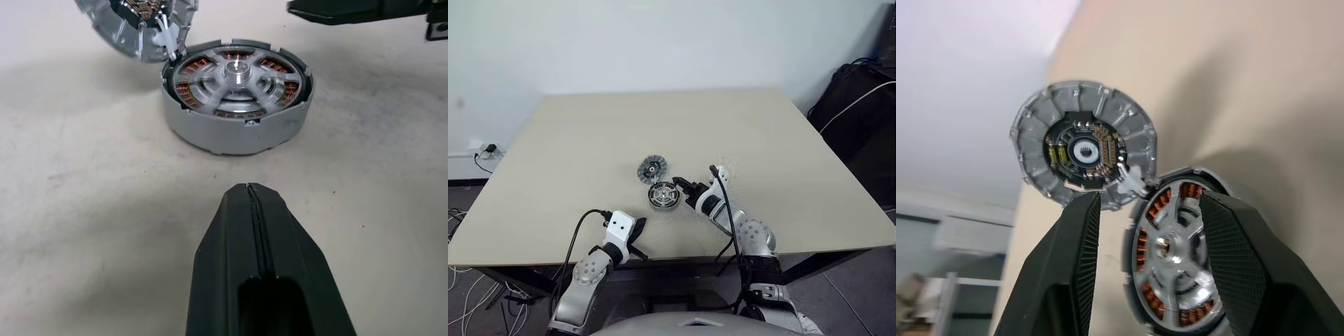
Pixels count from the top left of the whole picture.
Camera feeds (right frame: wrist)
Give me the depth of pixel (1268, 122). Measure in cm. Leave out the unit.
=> 13.8
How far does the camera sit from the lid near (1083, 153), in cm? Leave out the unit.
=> 15.7
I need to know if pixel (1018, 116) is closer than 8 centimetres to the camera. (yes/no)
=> No
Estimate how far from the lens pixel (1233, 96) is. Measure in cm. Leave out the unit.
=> 16.0
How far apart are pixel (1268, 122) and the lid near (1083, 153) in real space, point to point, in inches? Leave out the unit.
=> 3.9
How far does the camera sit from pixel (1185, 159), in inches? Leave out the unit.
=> 7.2
